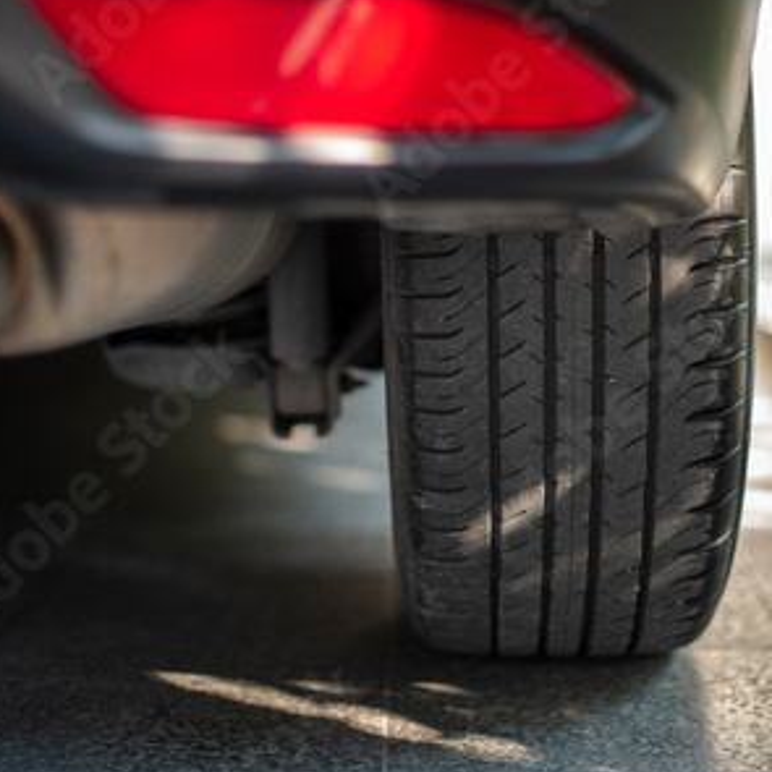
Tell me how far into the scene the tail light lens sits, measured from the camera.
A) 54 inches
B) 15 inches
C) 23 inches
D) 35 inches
D
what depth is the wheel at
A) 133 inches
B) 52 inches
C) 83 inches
B
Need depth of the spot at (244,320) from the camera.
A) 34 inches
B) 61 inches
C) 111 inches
B
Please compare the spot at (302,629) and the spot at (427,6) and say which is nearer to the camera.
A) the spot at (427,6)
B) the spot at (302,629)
A
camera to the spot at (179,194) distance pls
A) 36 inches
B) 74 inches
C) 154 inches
A
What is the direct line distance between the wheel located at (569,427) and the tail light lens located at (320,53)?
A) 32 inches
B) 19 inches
B
